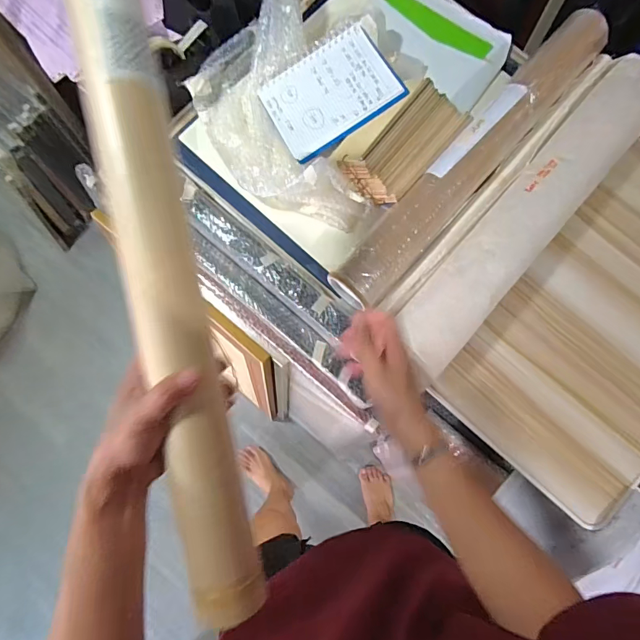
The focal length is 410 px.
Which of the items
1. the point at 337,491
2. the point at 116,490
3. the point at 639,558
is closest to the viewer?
the point at 116,490

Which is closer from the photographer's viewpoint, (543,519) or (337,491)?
(543,519)

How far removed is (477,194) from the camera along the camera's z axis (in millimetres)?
671

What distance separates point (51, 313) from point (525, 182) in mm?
1667

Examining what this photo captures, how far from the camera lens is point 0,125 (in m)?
1.285

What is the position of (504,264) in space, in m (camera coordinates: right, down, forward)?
(0.279, -0.083, 0.600)

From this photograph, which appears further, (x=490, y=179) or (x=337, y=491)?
(x=337, y=491)

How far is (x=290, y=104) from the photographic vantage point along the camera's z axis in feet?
2.425

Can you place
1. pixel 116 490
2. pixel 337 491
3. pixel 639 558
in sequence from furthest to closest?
pixel 337 491
pixel 639 558
pixel 116 490

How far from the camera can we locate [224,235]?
27.30 inches

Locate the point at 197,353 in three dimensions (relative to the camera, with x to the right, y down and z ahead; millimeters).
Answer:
(-105, 29, 362)

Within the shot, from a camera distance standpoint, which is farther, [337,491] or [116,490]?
[337,491]

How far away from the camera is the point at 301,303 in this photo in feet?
2.155

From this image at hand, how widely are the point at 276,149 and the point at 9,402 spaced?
1482mm

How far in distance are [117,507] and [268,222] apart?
1.680ft

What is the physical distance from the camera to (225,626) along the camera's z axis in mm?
358

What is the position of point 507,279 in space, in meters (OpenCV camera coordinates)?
(0.288, -0.062, 0.606)

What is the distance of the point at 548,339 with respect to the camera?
0.640m

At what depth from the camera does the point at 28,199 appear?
136.3 cm

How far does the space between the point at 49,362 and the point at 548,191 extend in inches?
68.98

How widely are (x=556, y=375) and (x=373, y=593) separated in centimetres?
44.7

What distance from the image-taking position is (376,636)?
0.337 metres

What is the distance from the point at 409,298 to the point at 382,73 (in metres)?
0.394
